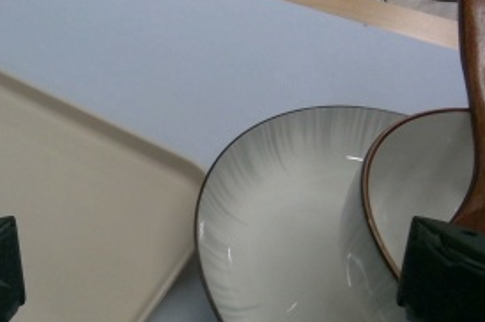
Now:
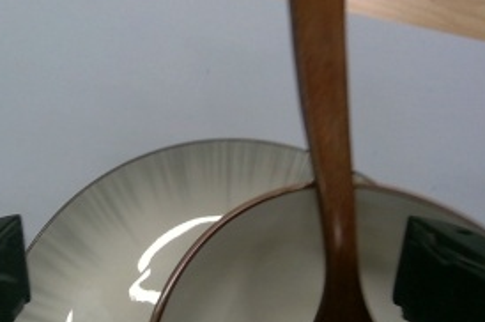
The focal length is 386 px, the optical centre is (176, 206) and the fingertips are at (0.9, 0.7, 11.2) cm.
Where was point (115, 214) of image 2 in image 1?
[275, 152]
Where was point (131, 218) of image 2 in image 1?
[286, 156]
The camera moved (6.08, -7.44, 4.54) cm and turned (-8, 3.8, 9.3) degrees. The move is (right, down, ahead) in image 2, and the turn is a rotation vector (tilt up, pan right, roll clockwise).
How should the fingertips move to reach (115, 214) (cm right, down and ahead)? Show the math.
Match in image 1: (275, 152)
Lens distortion: small
Corrected for the turn = (275, 152) rotated by (8, -3.8, -9.3) degrees = (236, 83)
Disparity in y = 83 - 214 = -131 px
Pixels from centre = 83 - 206 = -123 px
Depth = (focal length * move down - pixels from centre * move ahead) / disparity = (386 * (-7.44) - (-123) * 4.54) / (-131) = (-2871.84 - (-558.42)) / (-131) = -2313.42 / (-131) = 17.7 cm
Right of the camera = (x - centre x) * depth / focal length = (115 - 176) * 17.7 / 386 = -2.8 cm
Down from the camera = (y - centre y) * depth / focal length = (214 - 206) * 17.7 / 386 = 0.4 cm
From the fingertips = (right, down, depth) - fingertips = (-2.8, 0.4, 17.7) - (0.9, 0.7, 11.2) = (-3.7, -0.3, 6.5) cm
Is that point where the fingertips would close? no
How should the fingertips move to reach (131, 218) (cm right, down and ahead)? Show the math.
Match in image 1: (286, 156)
Lens distortion: small
Corrected for the turn = (286, 156) rotated by (8, -3.8, -9.3) degrees = (248, 86)
Disparity in y = 86 - 218 = -132 px
Pixels from centre = 86 - 206 = -120 px
Depth = (focal length * move down - pixels from centre * move ahead) / disparity = (386 * (-7.44) - (-120) * 4.54) / (-132) = (-2871.84 - (-544.8)) / (-132) = -2327.04 / (-132) = 17.6 cm
Right of the camera = (x - centre x) * depth / focal length = (131 - 176) * 17.6 / 386 = -2.1 cm
Down from the camera = (y - centre y) * depth / focal length = (218 - 206) * 17.6 / 386 = 0.5 cm
From the fingertips = (right, down, depth) - fingertips = (-2.1, 0.5, 17.6) - (0.9, 0.7, 11.2) = (-3.0, -0.2, 6.4) cm
Is that point where the fingertips would close? no
